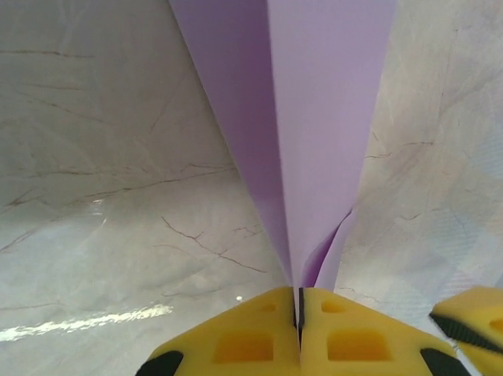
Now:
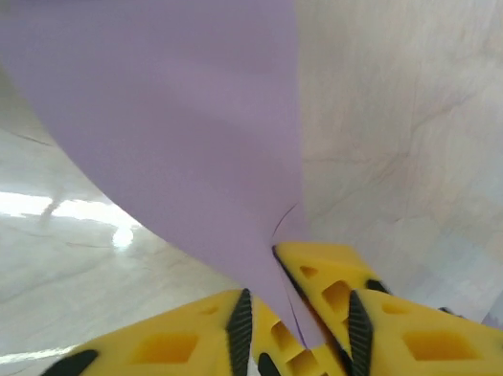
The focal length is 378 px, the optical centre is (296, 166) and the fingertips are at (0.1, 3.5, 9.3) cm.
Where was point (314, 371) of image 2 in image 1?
out of view
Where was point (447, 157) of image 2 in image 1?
[473, 142]
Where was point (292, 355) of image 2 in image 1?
out of view
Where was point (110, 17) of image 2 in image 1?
out of view
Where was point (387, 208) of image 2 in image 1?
[407, 203]
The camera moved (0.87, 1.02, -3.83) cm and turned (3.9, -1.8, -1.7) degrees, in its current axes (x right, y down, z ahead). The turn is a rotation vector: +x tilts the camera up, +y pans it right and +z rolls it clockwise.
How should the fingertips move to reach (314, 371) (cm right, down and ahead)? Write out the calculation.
Same point in image 1: out of view, so can't triangulate
Depth: about 13.5 cm
Right of the camera = (x - centre x) * depth / focal length = (314 - 296) * 13.5 / 378 = 0.6 cm
Down from the camera = (y - centre y) * depth / focal length = (371 - 166) * 13.5 / 378 = 7.3 cm
Offset = (right, down, depth) - fingertips = (0.6, 7.3, 13.5) - (0.1, 3.5, 9.3) = (0.5, 3.8, 4.2) cm
Would the fingertips close on that exact spot? no
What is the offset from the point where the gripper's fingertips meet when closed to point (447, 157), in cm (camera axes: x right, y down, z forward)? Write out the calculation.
Same point in image 1: (473, 142)
Lens distortion: small
Without the rotation = (473, 142) rotated by (-3.9, 1.8, 1.7) degrees = (488, 173)
Shift in x = 488 - 447 = 41 px
Pixels from centre = 488 - 296 = 192 px
Depth = (focal length * move right - pixels from centre * move ahead) / shift = (378 * 0.87 - 192 * (-3.83)) / 41 = (328.86 - (-735.36)) / 41 = 1064.22 / 41 = 26.0 cm
Right of the camera: about 10.5 cm
Down from the camera: about -0.6 cm
Offset = (right, down, depth) - fingertips = (10.5, -0.6, 26.0) - (0.1, 3.5, 9.3) = (10.4, -4.1, 16.7) cm
Would the fingertips close on that exact spot? no
